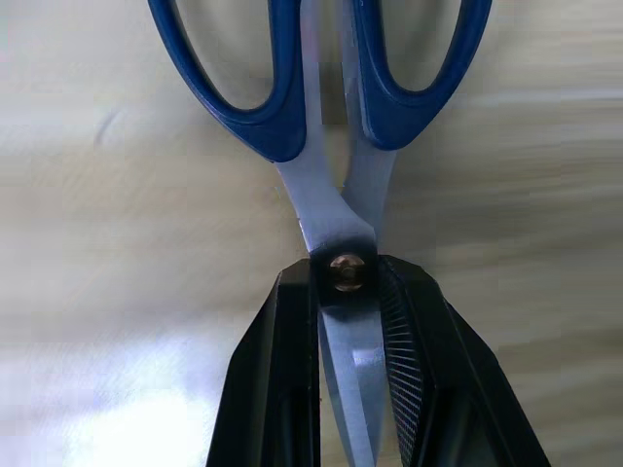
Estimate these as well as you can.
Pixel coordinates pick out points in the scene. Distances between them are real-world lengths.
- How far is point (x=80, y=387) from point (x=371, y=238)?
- 3.9 inches
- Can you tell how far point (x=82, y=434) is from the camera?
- 4.7 inches
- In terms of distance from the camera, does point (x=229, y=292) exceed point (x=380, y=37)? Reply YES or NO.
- YES
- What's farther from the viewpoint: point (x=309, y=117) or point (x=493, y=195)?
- point (x=493, y=195)
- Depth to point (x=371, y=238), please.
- 3.7 inches
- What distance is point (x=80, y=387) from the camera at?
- 4.6 inches
